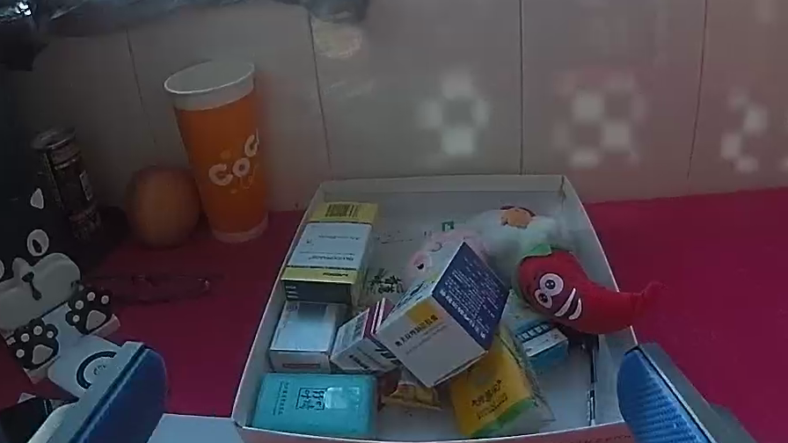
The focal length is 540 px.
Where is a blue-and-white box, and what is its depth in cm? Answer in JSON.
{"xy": [443, 314], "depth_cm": 30.6}
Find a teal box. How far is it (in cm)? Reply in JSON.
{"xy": [316, 402], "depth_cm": 31.7}
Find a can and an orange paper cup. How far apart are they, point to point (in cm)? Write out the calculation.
Can: at (69, 182), depth ≈ 49.0 cm
Orange paper cup: at (221, 164), depth ≈ 48.6 cm
Gap in the image plane ≈ 17.5 cm
Depth gap = 49.0 - 48.6 = 0.4 cm
Distance = √(gap in the image plane² + depth gap²) = √(17.5² + 0.4²) = 17.5 cm
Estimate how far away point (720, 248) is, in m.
0.46
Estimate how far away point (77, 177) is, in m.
0.50
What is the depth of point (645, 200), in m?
0.56
